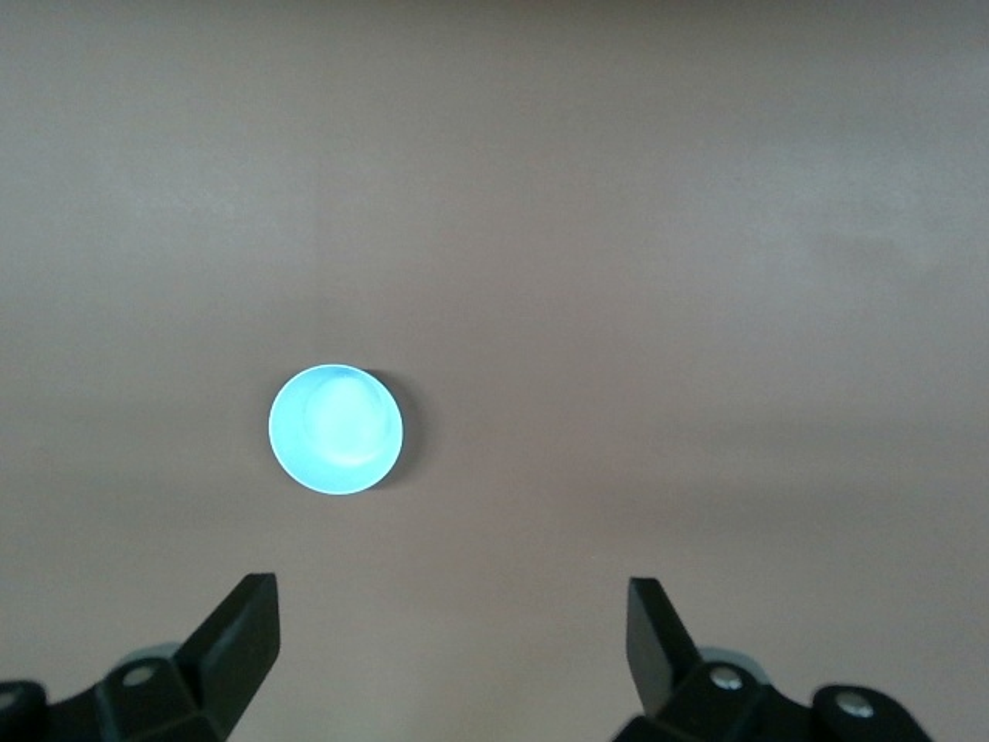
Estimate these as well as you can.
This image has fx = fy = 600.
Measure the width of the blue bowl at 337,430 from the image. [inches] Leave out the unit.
4.7

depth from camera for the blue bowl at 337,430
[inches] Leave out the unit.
22.7

